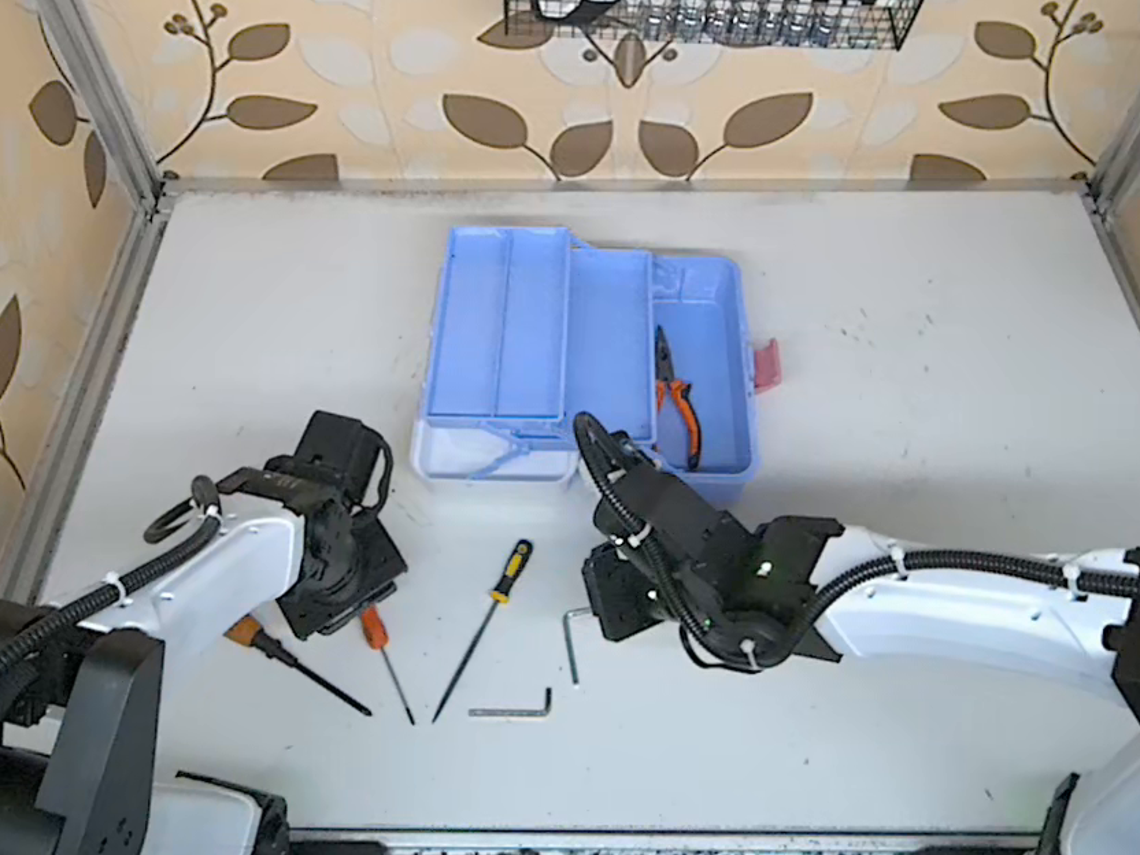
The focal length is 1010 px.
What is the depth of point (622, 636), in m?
0.756
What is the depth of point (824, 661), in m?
0.615
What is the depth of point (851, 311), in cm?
111.8
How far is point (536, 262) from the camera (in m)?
1.005
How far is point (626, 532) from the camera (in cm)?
64.1
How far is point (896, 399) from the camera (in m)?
1.049
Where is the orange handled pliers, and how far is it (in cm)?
(667, 388), 103.2 cm
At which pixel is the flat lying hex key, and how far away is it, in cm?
(544, 711), 84.2 cm
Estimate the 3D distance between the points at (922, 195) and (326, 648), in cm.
85.2
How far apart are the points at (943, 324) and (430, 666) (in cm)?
64.8
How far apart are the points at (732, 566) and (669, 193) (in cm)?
65.0
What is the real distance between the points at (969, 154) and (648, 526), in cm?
80.2
